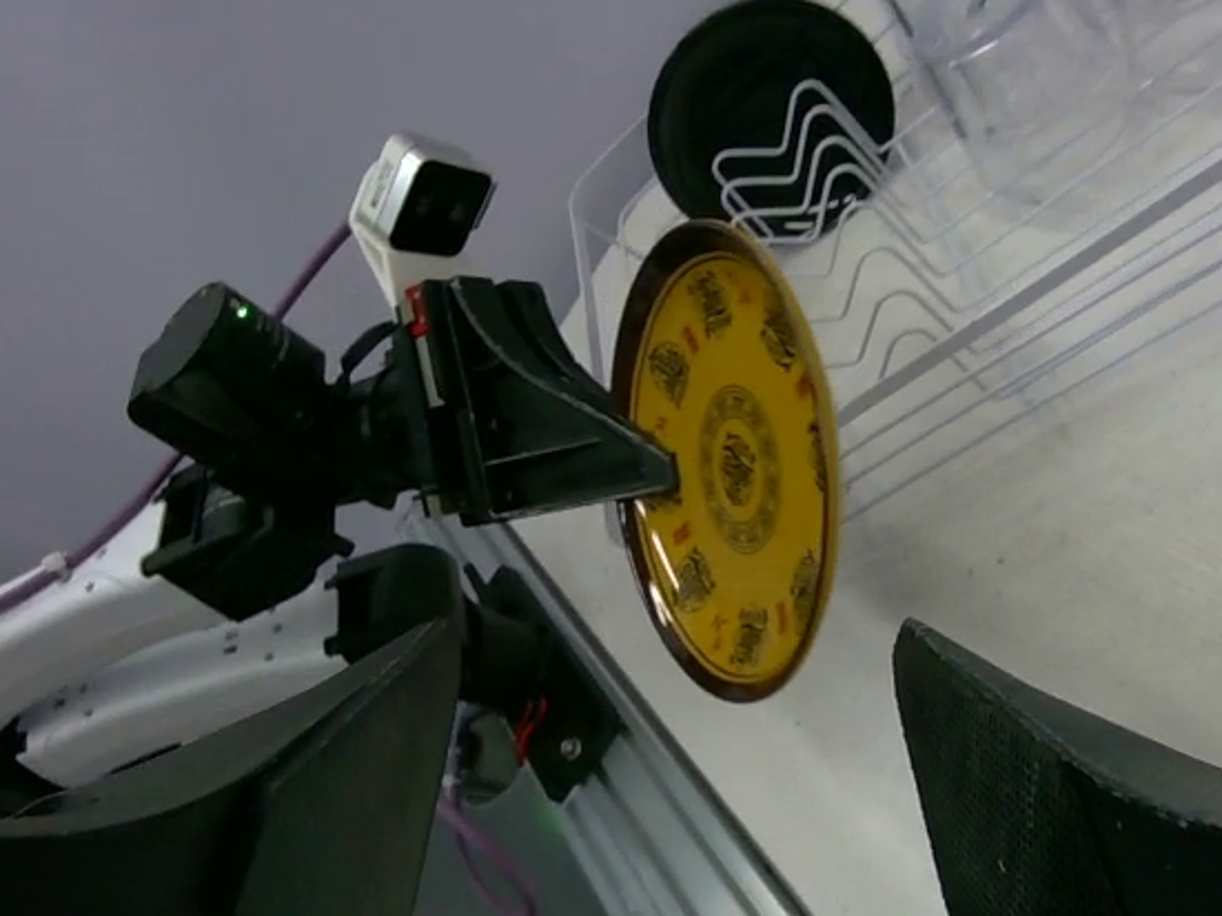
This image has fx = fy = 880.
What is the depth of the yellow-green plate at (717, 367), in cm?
26.9
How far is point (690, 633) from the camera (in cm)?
31.3
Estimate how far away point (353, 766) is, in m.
0.100
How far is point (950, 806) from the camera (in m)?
0.118
